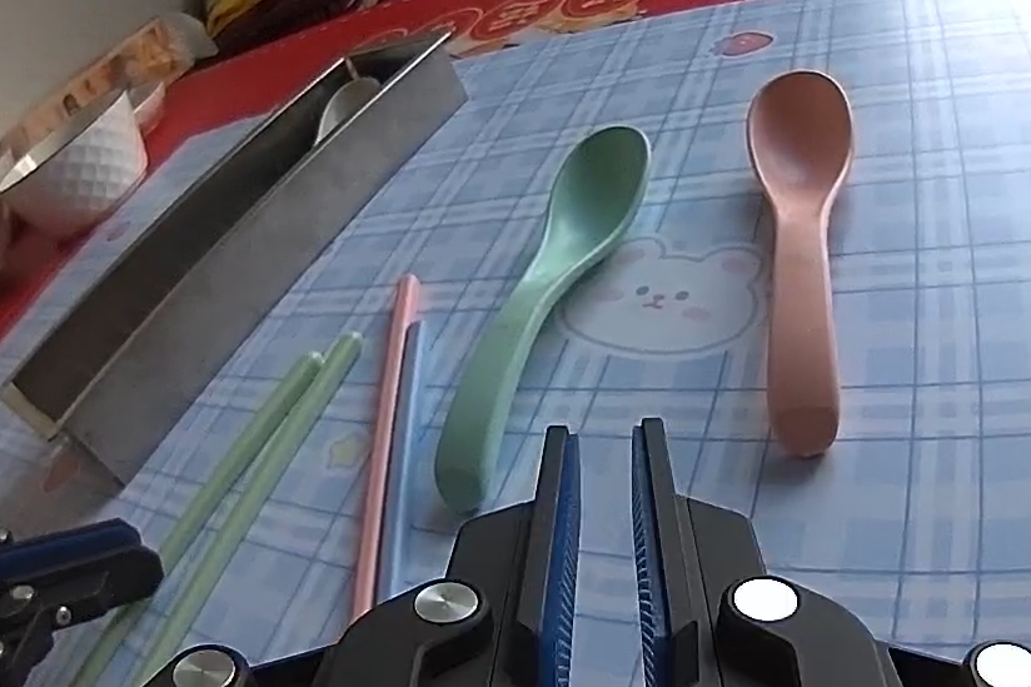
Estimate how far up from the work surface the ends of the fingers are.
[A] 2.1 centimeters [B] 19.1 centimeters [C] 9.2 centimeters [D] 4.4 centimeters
D
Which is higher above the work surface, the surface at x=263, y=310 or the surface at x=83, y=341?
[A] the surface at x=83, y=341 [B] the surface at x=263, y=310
A
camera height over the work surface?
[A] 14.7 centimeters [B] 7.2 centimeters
A
